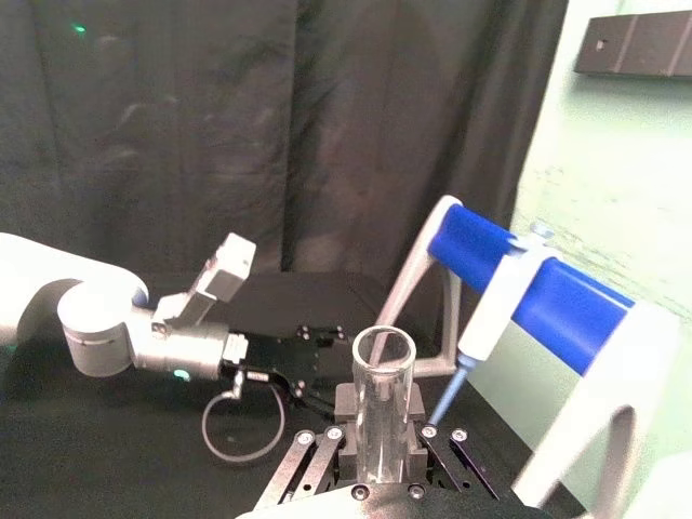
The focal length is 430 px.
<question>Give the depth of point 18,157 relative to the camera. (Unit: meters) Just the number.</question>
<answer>0.661</answer>
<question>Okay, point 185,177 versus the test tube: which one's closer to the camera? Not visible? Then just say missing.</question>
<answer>test tube</answer>
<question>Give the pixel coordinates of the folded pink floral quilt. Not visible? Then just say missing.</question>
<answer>missing</answer>
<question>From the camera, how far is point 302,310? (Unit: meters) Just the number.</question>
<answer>0.760</answer>
